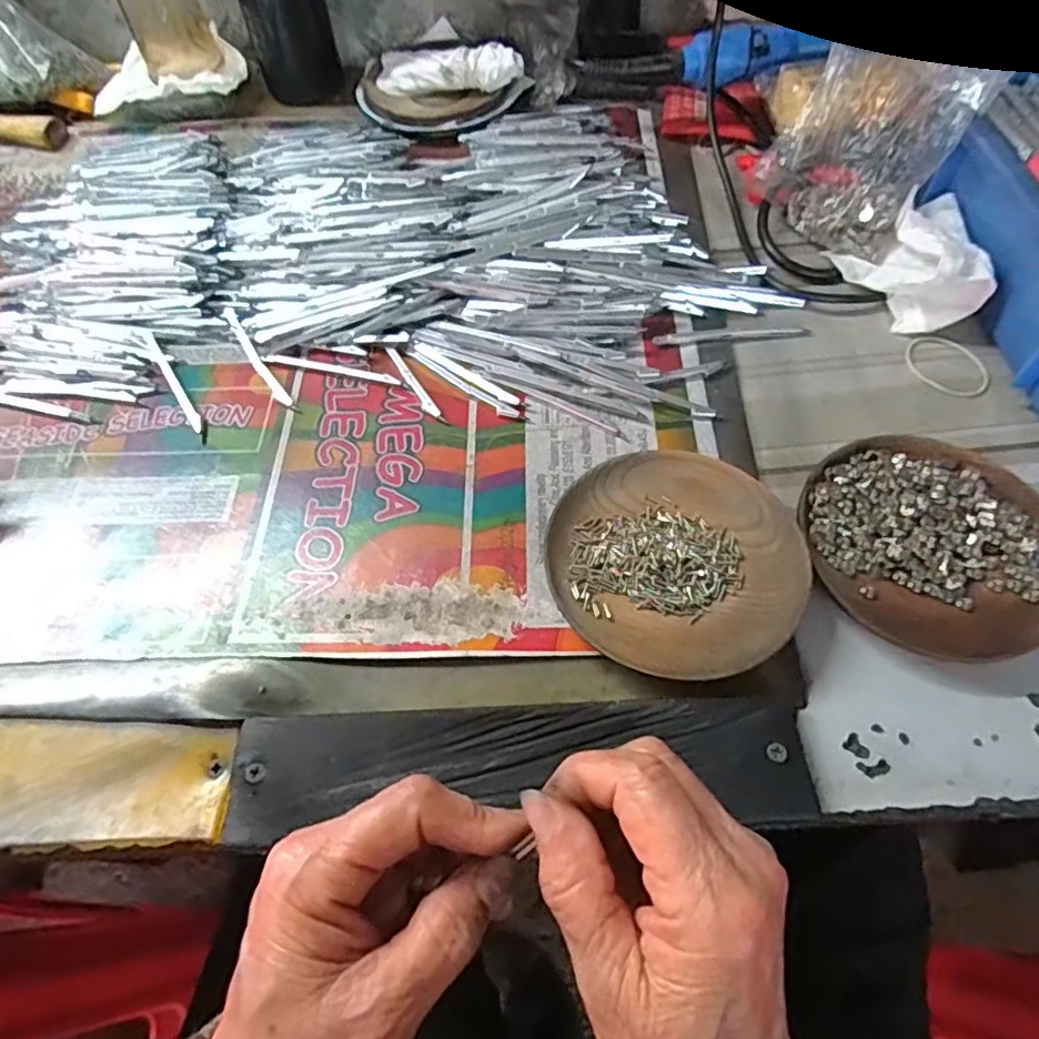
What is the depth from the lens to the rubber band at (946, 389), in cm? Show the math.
Opposite edges: (906, 345), (989, 387)
Actual size across the line of sight ≈ 5.3 cm
Size in pixels = √((989 - 906)² + (387 - 345)²) = 93 px
Focal length ≈ 660 px
Distance = focal length × actual size / size in pixels = 660 × 5.3 / 93 = 37.6 cm
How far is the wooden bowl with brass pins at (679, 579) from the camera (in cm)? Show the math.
Opposite edges: (545, 567), (813, 567)
Actual size across the line of sight ≈ 12.5 cm
Size in pixels = 813 - 545 = 268 px
Distance = focal length × actual size / size in pixels = 660 × 12.5 / 268 = 30.8 cm
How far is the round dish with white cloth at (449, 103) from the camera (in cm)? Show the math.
Opposite edges: (355, 87), (532, 86)
Actual size across the line of sight ≈ 14.1 cm
Size in pixels = √((532 - 355)² + (87 - 86)²) = 177 px
Distance = focal length × actual size / size in pixels = 660 × 14.1 / 177 = 52.6 cm
